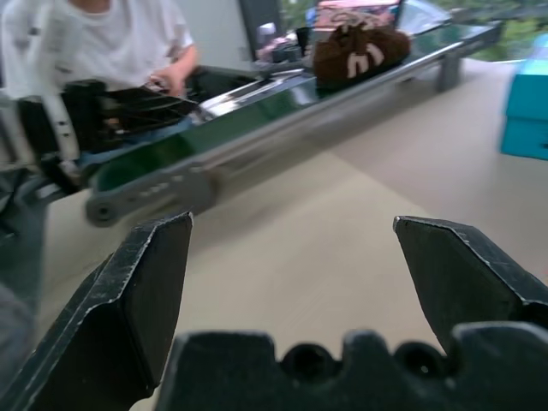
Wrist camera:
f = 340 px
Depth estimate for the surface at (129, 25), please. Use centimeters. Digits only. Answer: 94.6
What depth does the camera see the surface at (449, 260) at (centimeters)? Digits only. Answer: 7.7
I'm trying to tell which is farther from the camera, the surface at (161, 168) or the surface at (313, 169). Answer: surface at (313, 169)
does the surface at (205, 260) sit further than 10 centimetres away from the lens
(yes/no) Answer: Yes.
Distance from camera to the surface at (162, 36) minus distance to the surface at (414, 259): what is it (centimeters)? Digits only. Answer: 89.4
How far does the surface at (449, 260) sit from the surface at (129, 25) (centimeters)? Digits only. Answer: 110.1
